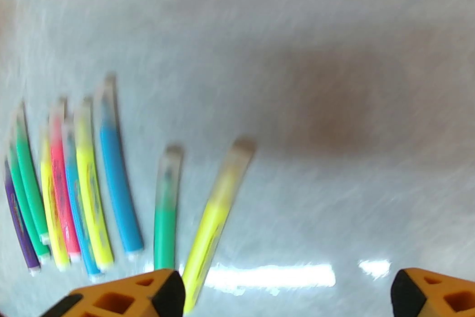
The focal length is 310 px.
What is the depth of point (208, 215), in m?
0.196
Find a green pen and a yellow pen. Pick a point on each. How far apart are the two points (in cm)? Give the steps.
Green pen: pixel (164, 223), depth ≈ 19.6 cm
Yellow pen: pixel (214, 214), depth ≈ 19.6 cm
Difference in the image plane ≈ 3.8 cm
Depth difference = 19.6 - 19.6 = 0.0 cm
Total distance = √(difference in the image plane² + depth difference²) = √(3.8² + 0.0²) = 3.8 cm
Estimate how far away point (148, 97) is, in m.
0.204
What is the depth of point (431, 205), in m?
0.187
